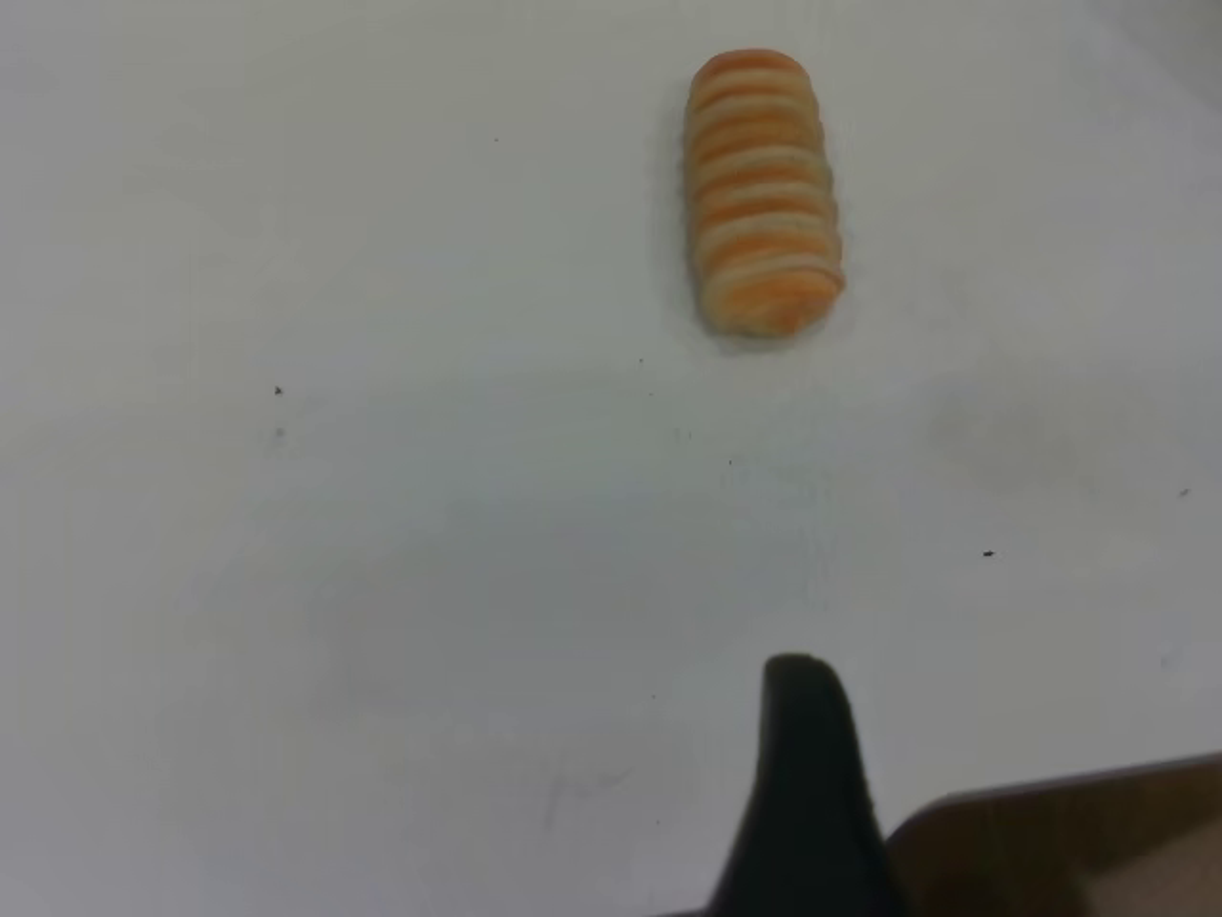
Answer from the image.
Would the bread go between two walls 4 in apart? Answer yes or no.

yes

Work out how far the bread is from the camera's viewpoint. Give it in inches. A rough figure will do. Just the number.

20

